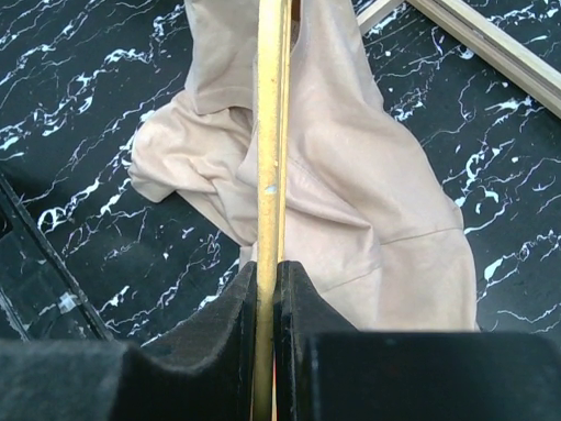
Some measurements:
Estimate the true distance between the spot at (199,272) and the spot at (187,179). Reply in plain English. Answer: Straight line: 10.0 centimetres.
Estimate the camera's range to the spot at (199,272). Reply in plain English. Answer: About 47.0 centimetres.
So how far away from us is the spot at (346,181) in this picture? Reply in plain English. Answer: The camera is 40.7 centimetres from the spot at (346,181).
